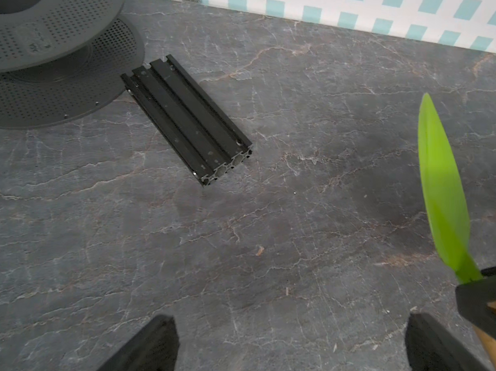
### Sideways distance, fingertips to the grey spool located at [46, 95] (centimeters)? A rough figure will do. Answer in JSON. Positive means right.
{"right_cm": -25}

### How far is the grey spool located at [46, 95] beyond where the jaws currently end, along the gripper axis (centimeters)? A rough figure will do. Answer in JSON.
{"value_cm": 23}

